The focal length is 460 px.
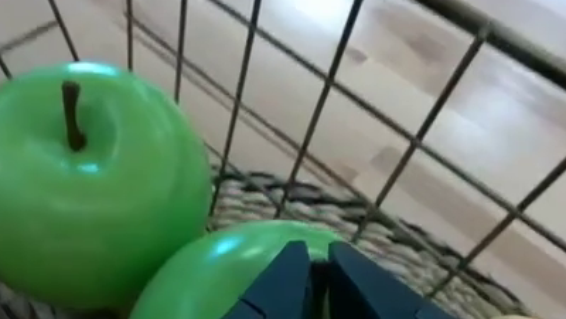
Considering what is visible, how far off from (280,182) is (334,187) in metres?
0.026

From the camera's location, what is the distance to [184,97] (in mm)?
252

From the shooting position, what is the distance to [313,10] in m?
0.299

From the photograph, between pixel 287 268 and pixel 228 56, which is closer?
pixel 287 268

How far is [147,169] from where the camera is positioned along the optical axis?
0.449 feet

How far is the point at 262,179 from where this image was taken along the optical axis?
22.3cm

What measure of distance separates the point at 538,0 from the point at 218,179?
0.256 meters

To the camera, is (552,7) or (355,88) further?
(552,7)

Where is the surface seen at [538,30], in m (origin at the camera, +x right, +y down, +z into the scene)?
(0.164, -0.083, 0.302)

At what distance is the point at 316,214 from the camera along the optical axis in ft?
0.693

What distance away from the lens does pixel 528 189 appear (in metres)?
0.232

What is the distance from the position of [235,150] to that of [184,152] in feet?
0.287

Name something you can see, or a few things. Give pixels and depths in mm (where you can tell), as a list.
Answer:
- green apple (75, 185): 129 mm
- green fruit (222, 277)

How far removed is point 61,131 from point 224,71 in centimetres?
13.7

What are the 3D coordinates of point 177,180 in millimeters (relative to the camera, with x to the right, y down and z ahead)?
(-32, 7, 141)

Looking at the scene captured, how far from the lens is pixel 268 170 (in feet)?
0.748

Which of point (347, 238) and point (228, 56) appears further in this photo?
point (228, 56)

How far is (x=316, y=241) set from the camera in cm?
11.5
